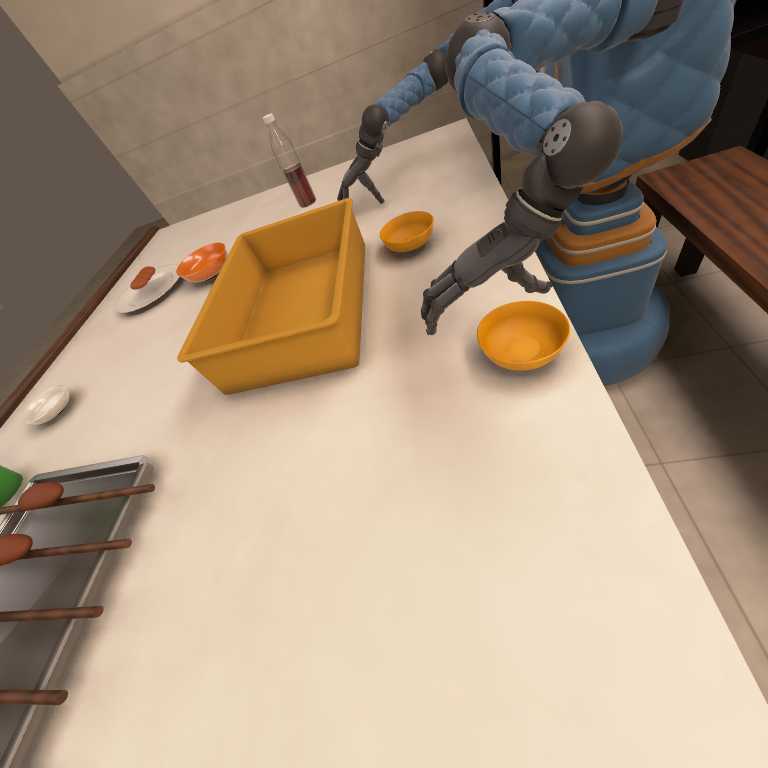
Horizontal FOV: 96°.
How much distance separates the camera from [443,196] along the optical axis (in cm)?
101.3

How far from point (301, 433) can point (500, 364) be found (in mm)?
366

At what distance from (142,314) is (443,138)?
4.038 feet

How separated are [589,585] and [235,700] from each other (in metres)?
0.433

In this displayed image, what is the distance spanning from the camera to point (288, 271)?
3.298 feet

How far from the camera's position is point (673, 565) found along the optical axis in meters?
0.368

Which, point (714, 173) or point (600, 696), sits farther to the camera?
point (714, 173)

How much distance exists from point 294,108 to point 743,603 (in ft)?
10.895

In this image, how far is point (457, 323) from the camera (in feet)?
2.239

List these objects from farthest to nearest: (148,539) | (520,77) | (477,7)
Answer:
(477,7)
(148,539)
(520,77)

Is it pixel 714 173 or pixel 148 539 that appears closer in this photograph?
pixel 148 539

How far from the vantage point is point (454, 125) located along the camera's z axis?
52.28 inches

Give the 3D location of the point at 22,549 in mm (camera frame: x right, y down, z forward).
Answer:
(-583, 267, 559)

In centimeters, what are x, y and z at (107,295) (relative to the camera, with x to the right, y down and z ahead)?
(-107.5, -34.4, 134.9)

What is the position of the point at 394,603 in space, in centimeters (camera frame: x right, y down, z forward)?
(1.3, 26.9, 42.5)

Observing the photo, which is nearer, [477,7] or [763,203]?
[763,203]

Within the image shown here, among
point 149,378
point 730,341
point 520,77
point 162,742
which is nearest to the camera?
point 520,77

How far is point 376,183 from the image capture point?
121.8 cm

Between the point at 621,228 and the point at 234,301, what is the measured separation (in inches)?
43.41

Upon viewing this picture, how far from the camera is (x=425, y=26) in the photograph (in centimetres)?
213.4

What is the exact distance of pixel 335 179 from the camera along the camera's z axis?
1.363 metres

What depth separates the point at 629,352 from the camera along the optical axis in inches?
46.90

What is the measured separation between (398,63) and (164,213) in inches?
87.35
